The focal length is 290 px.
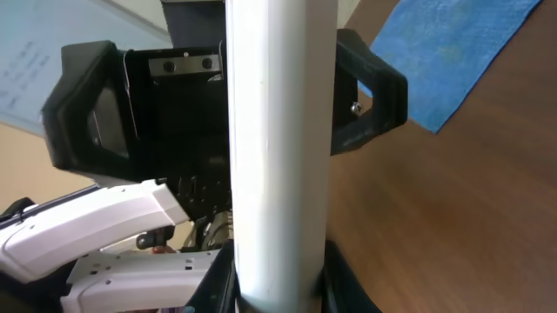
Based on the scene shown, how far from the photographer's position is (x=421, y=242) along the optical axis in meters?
0.350

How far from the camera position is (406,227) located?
37.7cm

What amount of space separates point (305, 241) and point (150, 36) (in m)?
1.175

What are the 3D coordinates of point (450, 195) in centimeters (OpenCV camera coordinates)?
(20.9, 4.5, 34.1)

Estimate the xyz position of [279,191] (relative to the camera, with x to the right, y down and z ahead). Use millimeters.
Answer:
(1, 7, 63)

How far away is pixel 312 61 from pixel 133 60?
117 mm

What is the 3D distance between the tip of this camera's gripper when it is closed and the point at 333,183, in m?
0.471

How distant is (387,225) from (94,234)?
359 mm

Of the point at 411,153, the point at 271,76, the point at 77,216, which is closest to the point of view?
the point at 271,76

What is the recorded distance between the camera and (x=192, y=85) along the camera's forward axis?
156 millimetres

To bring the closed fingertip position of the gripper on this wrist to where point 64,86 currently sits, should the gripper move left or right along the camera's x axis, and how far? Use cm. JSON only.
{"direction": "left", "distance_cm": 6.8}

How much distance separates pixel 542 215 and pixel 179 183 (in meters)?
0.331

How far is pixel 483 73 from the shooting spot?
1.197ft

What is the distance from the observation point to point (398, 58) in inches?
20.69

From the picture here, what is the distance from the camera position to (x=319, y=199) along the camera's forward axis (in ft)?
0.227

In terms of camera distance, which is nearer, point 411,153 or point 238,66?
point 238,66

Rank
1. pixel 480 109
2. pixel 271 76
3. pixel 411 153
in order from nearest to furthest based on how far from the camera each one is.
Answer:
1. pixel 271 76
2. pixel 480 109
3. pixel 411 153

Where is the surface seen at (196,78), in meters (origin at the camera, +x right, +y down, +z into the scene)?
(-0.044, -0.044, 0.156)

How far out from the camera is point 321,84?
0.063 meters

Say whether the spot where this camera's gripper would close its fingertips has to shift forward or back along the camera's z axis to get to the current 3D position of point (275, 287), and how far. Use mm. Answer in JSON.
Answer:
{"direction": "back", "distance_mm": 31}

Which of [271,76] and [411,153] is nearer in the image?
[271,76]

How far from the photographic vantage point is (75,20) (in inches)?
38.28

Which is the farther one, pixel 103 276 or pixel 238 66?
pixel 103 276

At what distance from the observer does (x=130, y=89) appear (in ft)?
0.449

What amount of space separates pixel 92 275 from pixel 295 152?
35.4 cm

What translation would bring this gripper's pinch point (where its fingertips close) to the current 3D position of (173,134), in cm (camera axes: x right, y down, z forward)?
(-5.6, -4.3, 5.5)

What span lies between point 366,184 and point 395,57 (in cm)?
25.2
